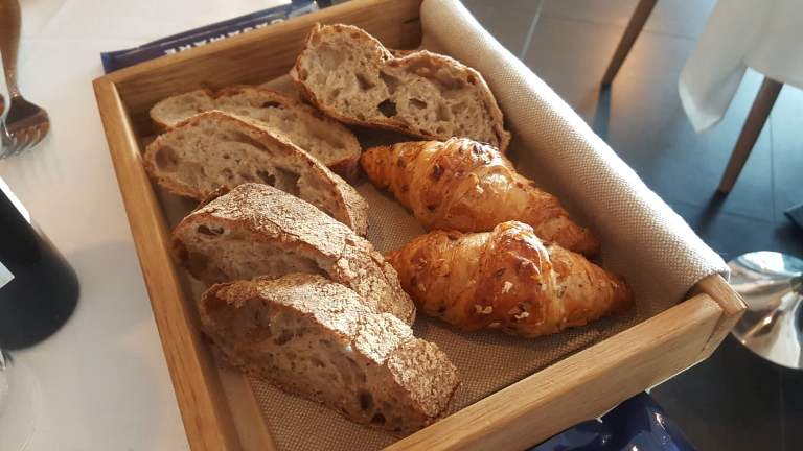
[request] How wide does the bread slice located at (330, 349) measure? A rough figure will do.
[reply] About 5 cm.
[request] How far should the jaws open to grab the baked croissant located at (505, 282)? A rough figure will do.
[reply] About 5 cm.
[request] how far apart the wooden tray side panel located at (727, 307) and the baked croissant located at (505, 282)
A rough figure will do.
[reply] About 10 cm.
